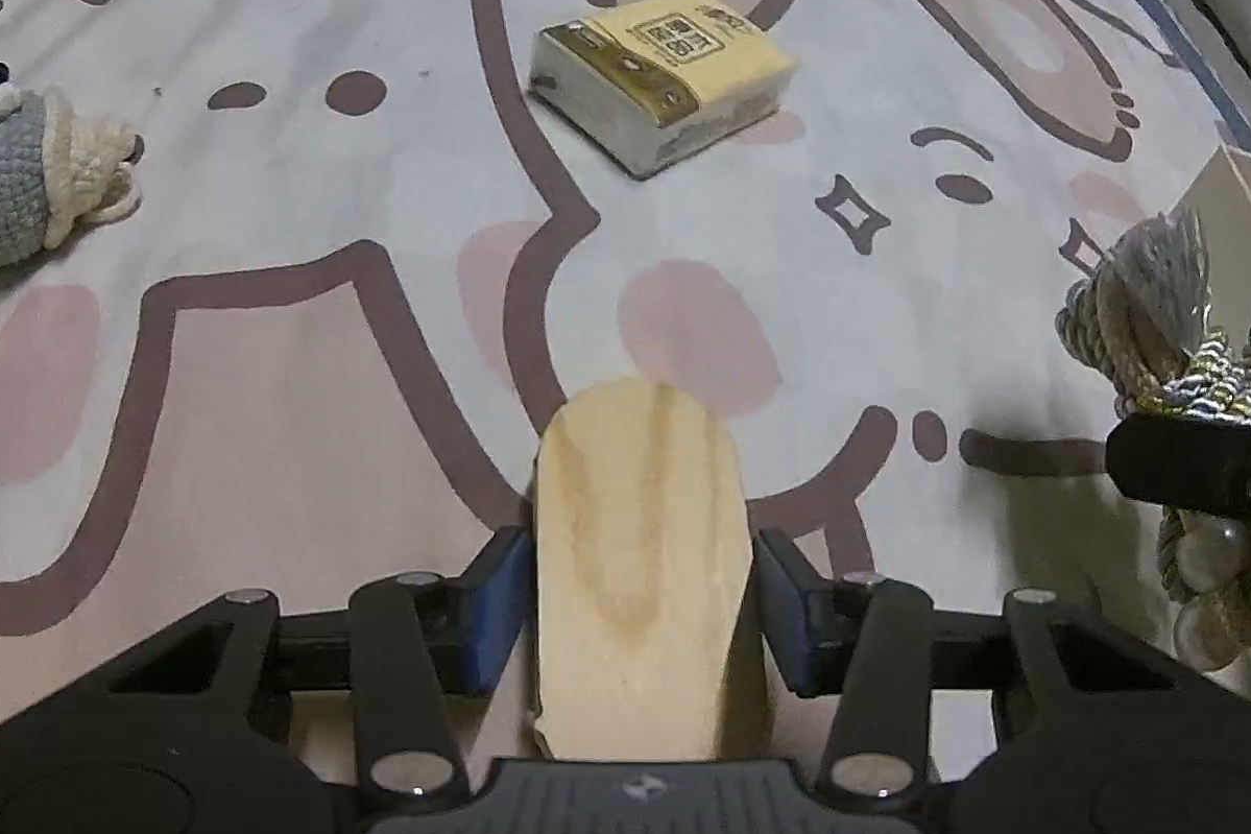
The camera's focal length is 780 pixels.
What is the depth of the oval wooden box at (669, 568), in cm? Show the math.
Physical size: about 3.9 cm
Edge pixels: (538, 569), (749, 568)
Size in pixels = sqrt((749 - 538)^2 + (569 - 568)^2) = 211 px
Distance from the camera = focal length * physical size / size in pixels = 780 * 3.9 / 211 = 14.4 cm
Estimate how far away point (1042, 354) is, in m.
0.23
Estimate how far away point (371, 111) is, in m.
0.22
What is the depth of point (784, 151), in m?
0.25
